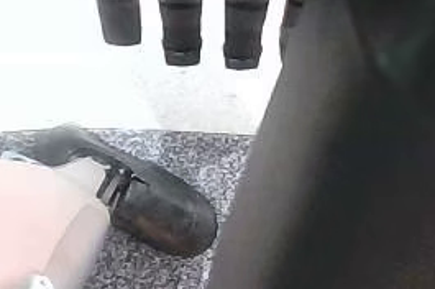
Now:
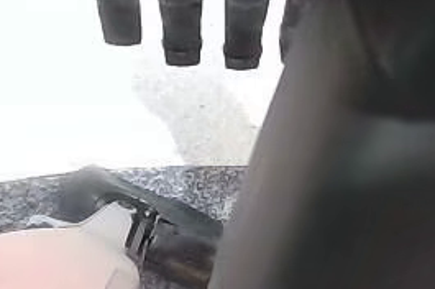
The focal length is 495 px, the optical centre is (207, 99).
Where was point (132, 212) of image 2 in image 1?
[106, 168]
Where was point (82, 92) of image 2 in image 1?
[63, 49]
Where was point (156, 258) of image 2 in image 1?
[128, 216]
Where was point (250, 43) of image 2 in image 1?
on the gripper
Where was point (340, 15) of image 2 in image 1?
on the gripper
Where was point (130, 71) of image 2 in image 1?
hidden
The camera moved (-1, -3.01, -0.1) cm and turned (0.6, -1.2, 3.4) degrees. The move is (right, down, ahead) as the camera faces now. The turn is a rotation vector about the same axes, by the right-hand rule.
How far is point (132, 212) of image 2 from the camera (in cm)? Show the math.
Match in image 1: (106, 168)
Lens distortion: small
Corrected for the turn = (106, 168) rotated by (-0.6, 1.2, -3.4) degrees = (121, 179)
Parallax in y = 179 - 212 = -33 px
Pixels from centre = 179 - 99 = 80 px
Depth = (focal length * move down - pixels from centre * move ahead) / parallax = (495 * (-3.01) - 80 * (-0.1)) / (-33) = (-1489.95 - (-8)) / (-33) = -1481.95 / (-33) = 44.9 cm
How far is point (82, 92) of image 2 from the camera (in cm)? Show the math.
Match in image 1: (63, 49)
Lens distortion: small
Corrected for the turn = (63, 49) rotated by (-0.6, 1.2, -3.4) degrees = (72, 63)
Parallax in y = 63 - 92 = -29 px
Pixels from centre = 63 - 99 = -36 px
Depth = (focal length * move down - pixels from centre * move ahead) / parallax = (495 * (-3.01) - (-36) * (-0.1)) / (-29) = (-1489.95 - 3.6) / (-29) = -1493.55 / (-29) = 51.5 cm
